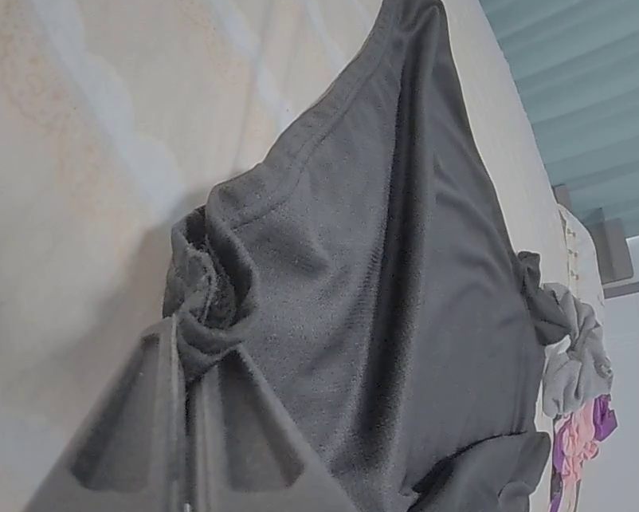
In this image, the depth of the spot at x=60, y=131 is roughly 9 cm.
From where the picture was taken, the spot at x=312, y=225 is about 16 cm away.
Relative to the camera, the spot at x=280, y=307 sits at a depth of 15 cm.
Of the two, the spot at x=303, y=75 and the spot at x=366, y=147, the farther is the spot at x=366, y=147.
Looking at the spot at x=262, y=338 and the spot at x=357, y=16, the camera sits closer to the spot at x=262, y=338.
